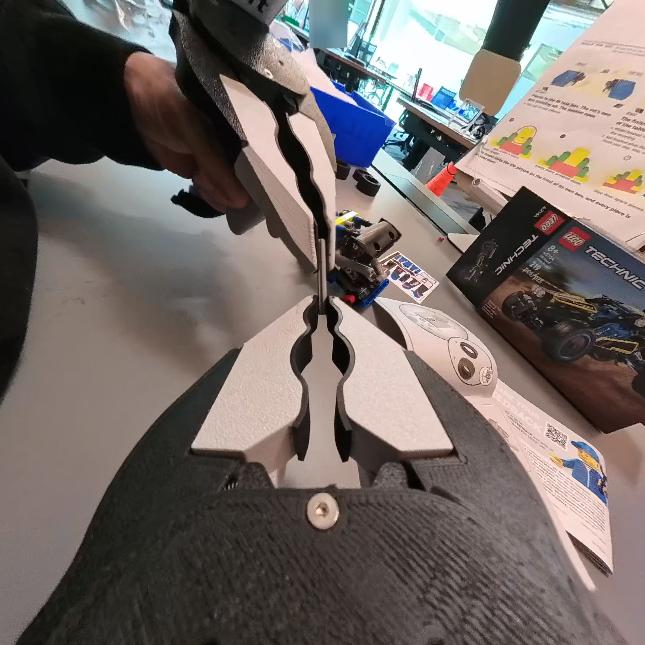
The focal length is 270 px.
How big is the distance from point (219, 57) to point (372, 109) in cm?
64.1

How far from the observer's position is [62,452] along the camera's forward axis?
0.423 feet

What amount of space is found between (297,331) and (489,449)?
6.8cm

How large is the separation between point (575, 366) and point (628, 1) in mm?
541

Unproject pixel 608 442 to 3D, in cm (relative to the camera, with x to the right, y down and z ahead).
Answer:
(31.0, 13.0, 29.3)

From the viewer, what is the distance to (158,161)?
0.194m

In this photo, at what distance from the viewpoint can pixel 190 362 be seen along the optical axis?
0.590 ft

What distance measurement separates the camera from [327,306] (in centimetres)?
13.0

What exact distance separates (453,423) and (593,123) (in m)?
0.552

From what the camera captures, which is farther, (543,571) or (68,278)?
(68,278)

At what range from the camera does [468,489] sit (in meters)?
0.056

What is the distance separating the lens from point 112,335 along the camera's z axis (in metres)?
0.173

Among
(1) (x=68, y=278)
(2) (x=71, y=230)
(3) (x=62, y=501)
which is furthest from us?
(2) (x=71, y=230)

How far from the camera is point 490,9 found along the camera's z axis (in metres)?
4.409

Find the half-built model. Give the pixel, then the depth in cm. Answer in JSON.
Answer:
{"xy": [363, 265], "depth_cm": 25.0}

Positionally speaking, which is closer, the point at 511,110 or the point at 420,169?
the point at 511,110

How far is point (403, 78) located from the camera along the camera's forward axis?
4.952 meters

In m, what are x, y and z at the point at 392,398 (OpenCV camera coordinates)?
(0.020, 0.021, 0.077)
